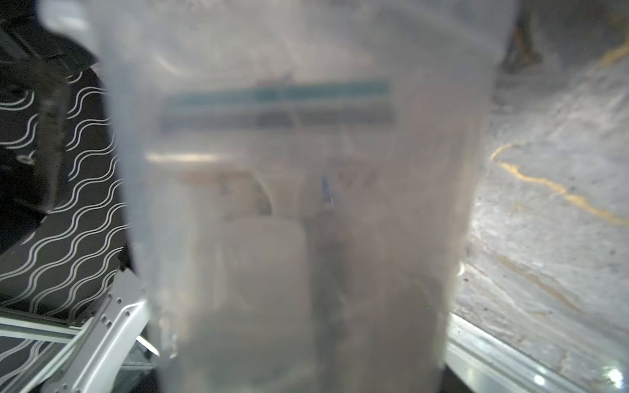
Range to point (536, 351)?
[a] 6.5 in [b] 4.0 in

[a] 6.5 in

Range to point (81, 118)?
[a] 24.1 in [b] 16.3 in

[b] 16.3 in

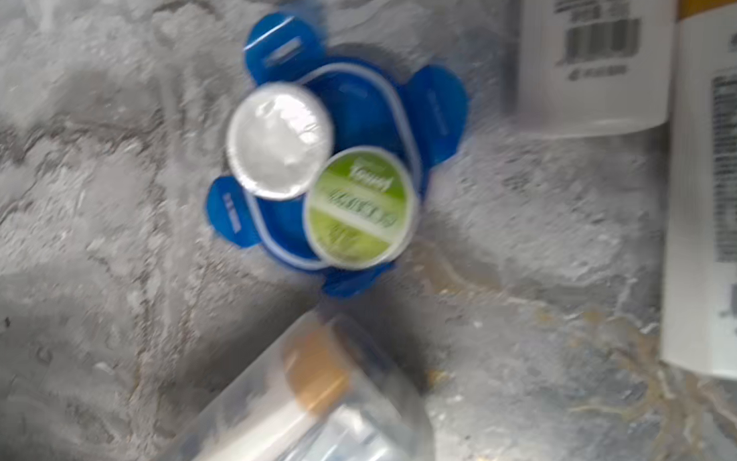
Range to point (344, 126)?
[a] 7.8 in [b] 3.6 in

[a] 7.8 in

Range to point (710, 37)?
[a] 13.1 in [b] 6.5 in [c] 26.3 in [d] 3.2 in

[b] 6.5 in

